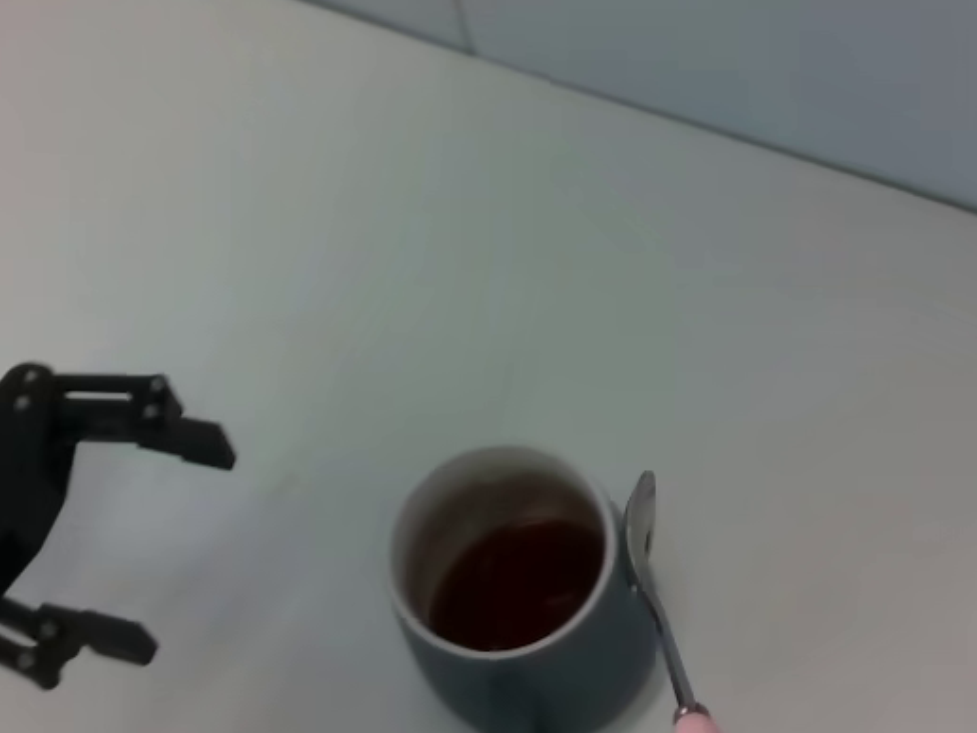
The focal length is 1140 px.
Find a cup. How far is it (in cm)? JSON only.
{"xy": [539, 694], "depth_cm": 37.0}
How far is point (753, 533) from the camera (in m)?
0.446
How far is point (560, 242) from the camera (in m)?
0.557
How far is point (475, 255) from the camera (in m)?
0.566
